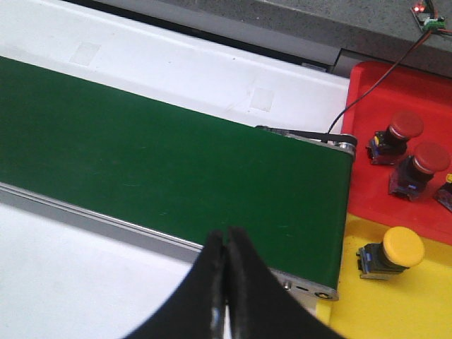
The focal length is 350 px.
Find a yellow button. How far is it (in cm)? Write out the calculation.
Position in the image: (402, 245)
Endpoints: (383, 247), (424, 247)
Apparent span = 424 - 383 = 41 px
Real span ≈ 3.7 cm
Depth = focal length * real span / apparent span = 350 * 3.7 / 41 = 31.6 cm
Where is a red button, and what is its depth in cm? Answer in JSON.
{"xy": [432, 159], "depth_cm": 37.5}
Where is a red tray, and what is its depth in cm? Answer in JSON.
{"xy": [422, 93], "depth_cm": 51.1}
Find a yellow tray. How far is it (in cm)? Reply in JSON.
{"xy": [408, 305], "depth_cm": 37.2}
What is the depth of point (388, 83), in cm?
51.7
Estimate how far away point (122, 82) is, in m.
0.507
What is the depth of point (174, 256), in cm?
38.5
